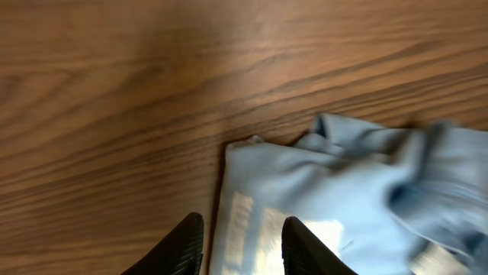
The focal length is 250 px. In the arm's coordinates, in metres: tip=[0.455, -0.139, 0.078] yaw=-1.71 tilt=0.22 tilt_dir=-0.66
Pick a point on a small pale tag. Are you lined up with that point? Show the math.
Small pale tag: at (436, 263)
Spot straight below the gripper: (231, 165)
Error right in the picture ≈ 0.139 m
Error up in the picture ≈ -0.068 m
Picture right, in the arm's axes = (cos(yaw), sin(yaw)) = (cos(-1.71), sin(-1.71)) = (-0.139, -0.990)
Picture up, in the arm's axes = (-sin(yaw), cos(yaw)) = (0.990, -0.139)
Move = error right × picture right + error up × picture up = 0.139 × (-0.139, -0.990) + (-0.068) × (0.990, -0.139) = (-0.087, -0.128) m
Target = tip + move = (0.455, -0.139) + (-0.087, -0.128) = (0.368, -0.267) m
Distance to move = √((-0.087)² + (-0.128)²) = 0.155 m
Lined up (within 0.02 m)? 0.155 ≥ 0.02, so no
